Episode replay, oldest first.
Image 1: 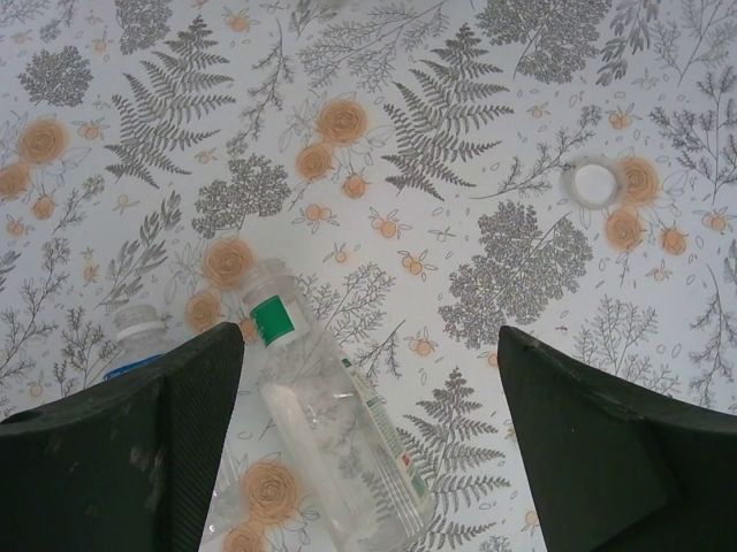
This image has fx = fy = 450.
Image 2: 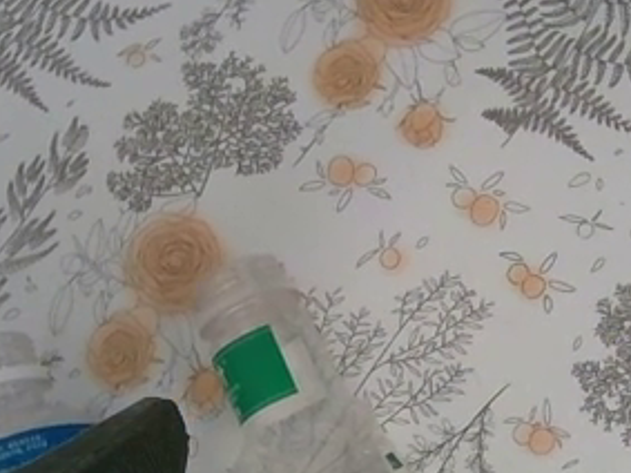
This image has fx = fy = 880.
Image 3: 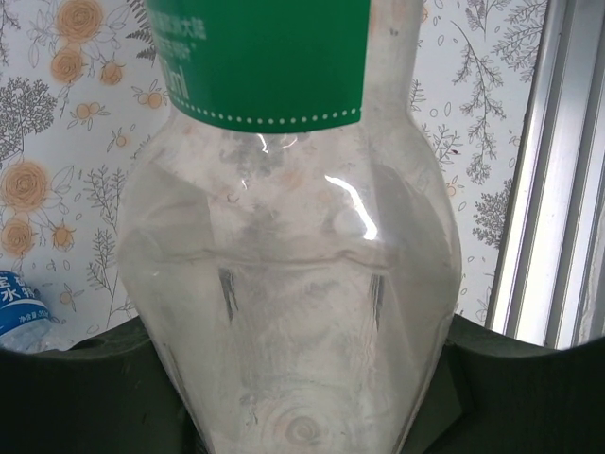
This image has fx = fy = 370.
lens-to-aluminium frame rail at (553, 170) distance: 27.9 cm
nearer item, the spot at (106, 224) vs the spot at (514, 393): The spot at (514, 393)
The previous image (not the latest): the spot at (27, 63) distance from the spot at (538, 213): 22.7 cm
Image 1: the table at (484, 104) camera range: 36.9 cm
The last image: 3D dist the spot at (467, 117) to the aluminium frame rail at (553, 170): 7.6 cm
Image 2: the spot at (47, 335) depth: 36.7 cm
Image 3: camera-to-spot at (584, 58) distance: 28.4 cm
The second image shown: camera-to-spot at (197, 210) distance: 37.1 cm
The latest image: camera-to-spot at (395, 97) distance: 29.5 cm
